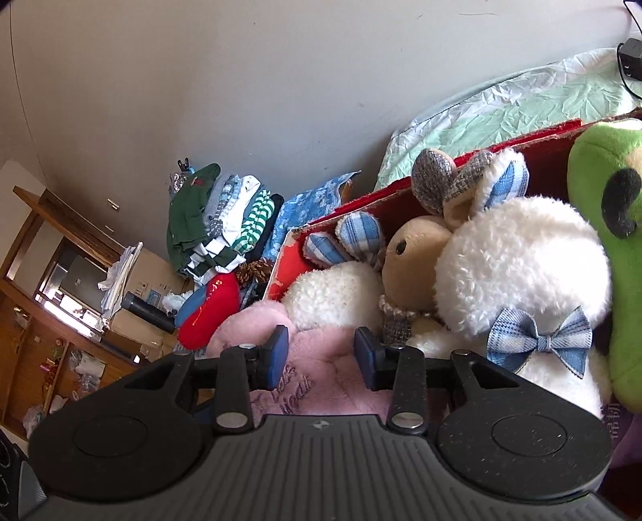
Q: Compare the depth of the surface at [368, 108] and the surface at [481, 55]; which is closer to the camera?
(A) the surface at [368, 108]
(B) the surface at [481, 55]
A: B
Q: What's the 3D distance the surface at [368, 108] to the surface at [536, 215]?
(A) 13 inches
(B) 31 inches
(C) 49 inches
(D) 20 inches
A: D
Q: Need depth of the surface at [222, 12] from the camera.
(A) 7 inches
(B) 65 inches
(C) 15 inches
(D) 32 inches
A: C
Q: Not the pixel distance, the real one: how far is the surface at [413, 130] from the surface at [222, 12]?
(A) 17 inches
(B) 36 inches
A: A
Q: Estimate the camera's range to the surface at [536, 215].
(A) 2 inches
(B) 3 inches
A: B
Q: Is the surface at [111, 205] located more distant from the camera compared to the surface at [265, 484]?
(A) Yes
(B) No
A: A
